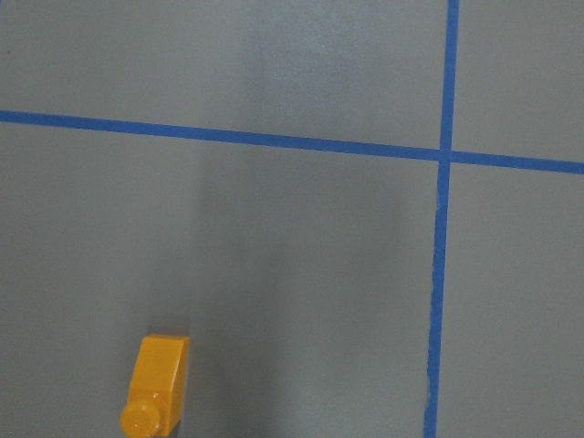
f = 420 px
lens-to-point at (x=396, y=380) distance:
33.4cm
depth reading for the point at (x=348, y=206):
35.1cm
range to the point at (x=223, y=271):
34.3cm
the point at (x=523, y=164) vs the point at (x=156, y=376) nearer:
The point at (x=156, y=376)
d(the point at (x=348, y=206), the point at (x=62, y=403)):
27.4cm
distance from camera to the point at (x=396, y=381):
33.4cm
